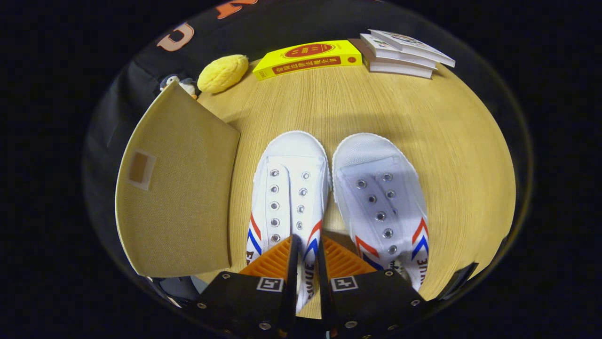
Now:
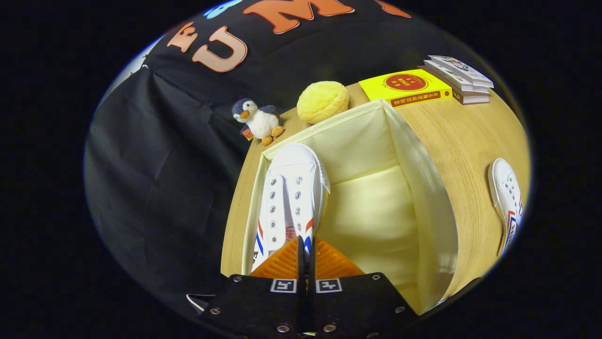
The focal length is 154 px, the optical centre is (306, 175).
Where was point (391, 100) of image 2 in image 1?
[273, 68]
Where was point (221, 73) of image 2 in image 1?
[172, 51]
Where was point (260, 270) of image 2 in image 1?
on the gripper
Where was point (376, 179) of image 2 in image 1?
hidden
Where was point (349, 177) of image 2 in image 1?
hidden
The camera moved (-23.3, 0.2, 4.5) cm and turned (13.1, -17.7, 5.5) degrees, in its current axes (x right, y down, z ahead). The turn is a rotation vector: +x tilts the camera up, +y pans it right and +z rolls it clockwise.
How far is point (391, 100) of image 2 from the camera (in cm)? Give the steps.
Same point in image 1: (273, 68)
Lens distortion: too large to triangulate
Depth by eye: about 31.6 cm
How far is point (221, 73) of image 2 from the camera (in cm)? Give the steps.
Same point in image 1: (172, 51)
Lens distortion: too large to triangulate
Depth by eye: about 56.2 cm
